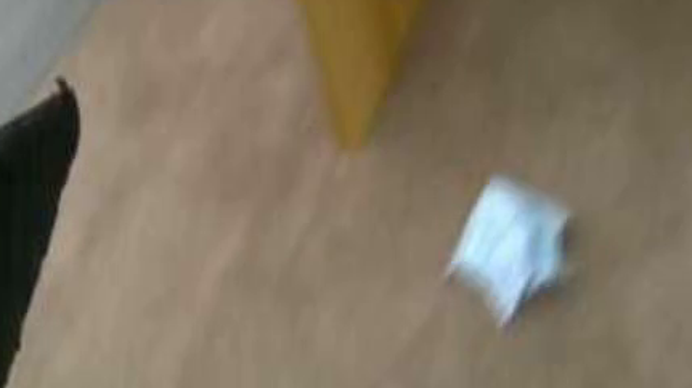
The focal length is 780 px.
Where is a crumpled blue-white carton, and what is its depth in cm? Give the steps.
Pixel: (511, 265)
Endpoints: (462, 229), (559, 277)
Size in the image = √((559 − 462)² + (277 − 229)²) = 108 px
Physical size ≈ 9.4 cm
Distance = focal length × physical size ÷ size in the image = 780 × 9.4 ÷ 108 = 67.9 cm
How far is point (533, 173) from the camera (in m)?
0.76
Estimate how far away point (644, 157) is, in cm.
73.1
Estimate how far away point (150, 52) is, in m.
1.13
